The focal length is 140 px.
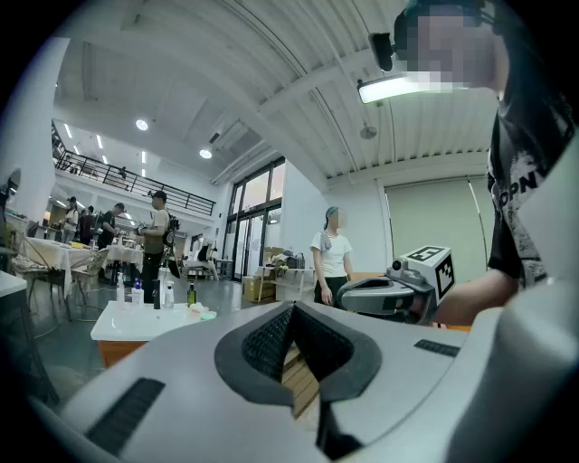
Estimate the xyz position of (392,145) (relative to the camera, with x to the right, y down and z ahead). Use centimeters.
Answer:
(153.4, -135.5, 159.5)

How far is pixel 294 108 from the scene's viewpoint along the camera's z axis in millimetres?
1314

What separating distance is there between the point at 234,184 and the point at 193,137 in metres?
2.798

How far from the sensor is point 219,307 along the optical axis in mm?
2042

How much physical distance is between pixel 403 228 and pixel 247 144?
5.711 metres

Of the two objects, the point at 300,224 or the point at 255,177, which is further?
the point at 255,177

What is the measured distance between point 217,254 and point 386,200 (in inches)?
225.44

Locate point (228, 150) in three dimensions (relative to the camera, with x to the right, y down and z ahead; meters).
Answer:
(-2.679, -3.544, 5.005)

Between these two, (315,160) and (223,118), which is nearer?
(315,160)

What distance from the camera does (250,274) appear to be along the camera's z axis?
4.273m

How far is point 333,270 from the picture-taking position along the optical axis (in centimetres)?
125.9

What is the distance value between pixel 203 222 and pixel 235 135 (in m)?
4.001

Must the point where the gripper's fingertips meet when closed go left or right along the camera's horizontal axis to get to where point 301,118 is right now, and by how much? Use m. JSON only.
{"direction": "right", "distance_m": 0.124}

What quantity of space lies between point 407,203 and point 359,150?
4.016 feet

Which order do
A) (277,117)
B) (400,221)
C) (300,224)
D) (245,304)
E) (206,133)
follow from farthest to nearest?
(206,133) → (300,224) → (245,304) → (400,221) → (277,117)

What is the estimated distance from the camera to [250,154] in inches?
180.33

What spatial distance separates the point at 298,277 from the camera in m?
2.391

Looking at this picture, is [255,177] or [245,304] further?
[255,177]

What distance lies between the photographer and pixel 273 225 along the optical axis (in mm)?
4056

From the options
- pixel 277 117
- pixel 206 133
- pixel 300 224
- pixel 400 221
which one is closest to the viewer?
pixel 277 117

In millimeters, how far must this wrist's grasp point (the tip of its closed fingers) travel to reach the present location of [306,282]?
2394

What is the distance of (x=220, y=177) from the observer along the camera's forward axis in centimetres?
579.8

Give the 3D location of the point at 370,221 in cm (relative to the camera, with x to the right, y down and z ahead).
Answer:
(136.7, -21.9, 218.1)

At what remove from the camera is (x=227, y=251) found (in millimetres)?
5204

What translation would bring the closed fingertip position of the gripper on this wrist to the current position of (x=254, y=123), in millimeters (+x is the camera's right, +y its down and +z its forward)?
(-435, -1336, 1199)

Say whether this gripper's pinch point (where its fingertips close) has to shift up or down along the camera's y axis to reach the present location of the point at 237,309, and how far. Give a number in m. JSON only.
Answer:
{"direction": "down", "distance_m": 1.220}

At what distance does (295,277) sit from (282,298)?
2.315 feet
